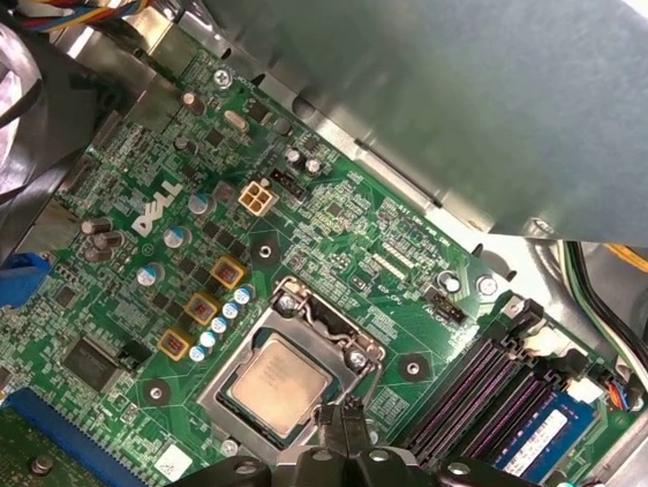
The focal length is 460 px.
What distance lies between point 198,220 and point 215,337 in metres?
0.047

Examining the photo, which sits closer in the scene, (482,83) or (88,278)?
(482,83)

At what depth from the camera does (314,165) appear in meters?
0.172

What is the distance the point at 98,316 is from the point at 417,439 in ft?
0.459

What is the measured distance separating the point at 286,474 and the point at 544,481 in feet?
0.411

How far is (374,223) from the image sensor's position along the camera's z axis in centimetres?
18.3

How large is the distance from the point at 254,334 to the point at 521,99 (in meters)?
0.139

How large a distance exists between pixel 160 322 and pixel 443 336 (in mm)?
115

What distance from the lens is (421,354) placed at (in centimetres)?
18.4

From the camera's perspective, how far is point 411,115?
0.112 meters

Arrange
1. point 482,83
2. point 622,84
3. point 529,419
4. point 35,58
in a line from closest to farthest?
point 622,84, point 482,83, point 35,58, point 529,419

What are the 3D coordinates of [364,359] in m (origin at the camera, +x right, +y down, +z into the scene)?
(0.016, 0.046, 0.183)

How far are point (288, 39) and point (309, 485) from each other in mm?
111

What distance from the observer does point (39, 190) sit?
0.438 feet

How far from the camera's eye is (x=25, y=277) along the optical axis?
177 mm

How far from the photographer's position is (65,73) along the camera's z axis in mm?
112

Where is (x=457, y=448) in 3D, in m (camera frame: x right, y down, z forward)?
(0.052, 0.081, 0.180)

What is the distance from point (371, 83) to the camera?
0.364 feet

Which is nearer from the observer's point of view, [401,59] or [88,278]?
[401,59]

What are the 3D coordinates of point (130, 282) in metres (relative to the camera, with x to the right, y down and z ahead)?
(-0.080, 0.016, 0.187)

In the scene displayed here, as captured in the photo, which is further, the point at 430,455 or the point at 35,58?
the point at 430,455

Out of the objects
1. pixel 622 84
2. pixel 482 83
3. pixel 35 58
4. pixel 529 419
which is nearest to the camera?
pixel 622 84

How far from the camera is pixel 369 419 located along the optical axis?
186 mm
